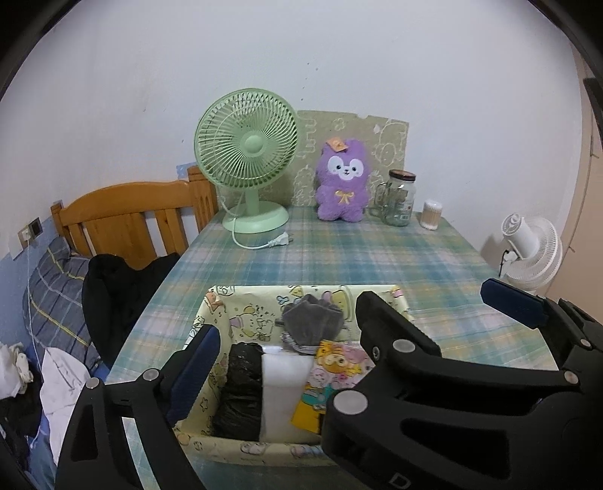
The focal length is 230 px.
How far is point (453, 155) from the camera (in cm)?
56.1
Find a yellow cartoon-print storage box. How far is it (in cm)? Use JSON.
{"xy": [244, 313], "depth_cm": 23.6}
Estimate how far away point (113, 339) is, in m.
0.498
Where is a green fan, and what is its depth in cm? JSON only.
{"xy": [245, 137], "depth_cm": 37.4}
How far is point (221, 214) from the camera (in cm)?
63.2
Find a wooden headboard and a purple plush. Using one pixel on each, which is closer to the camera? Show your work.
Wooden headboard: at (112, 216), depth ~ 64.7 cm
Purple plush: at (342, 196), depth ~ 55.0 cm
Comparison: 55.0 < 64.7
Answer: purple plush
